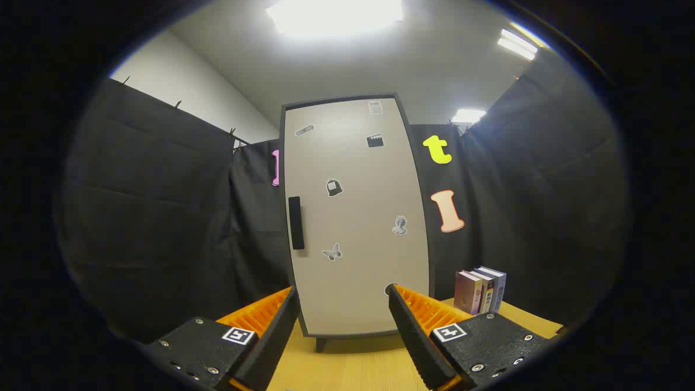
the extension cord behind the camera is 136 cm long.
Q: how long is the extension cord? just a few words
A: 136 cm long
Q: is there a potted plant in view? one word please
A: no
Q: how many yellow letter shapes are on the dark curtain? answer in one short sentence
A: there is one yellow letter shape on the curtain.
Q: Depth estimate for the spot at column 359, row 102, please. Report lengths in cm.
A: 52.5 centimeters
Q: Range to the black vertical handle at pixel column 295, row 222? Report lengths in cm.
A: 45.7 centimeters
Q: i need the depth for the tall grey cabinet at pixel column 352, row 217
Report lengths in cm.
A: 45.6 centimeters
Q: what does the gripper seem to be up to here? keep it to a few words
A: approaching a closed cabinet door
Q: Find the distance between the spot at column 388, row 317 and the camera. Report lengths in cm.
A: 37.6 centimeters
